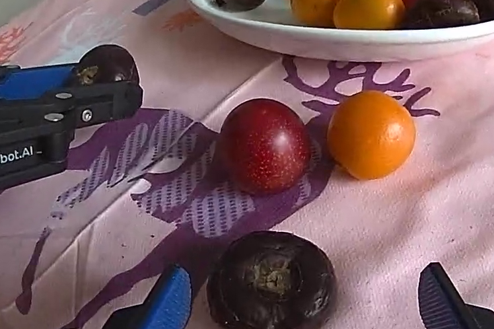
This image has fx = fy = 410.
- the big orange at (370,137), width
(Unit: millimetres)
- Roughly 35mm
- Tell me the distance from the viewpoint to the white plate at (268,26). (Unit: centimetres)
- Roughly 19.6cm
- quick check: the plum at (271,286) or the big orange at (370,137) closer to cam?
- The plum
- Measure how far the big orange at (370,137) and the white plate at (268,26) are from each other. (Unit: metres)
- Roughly 0.083m
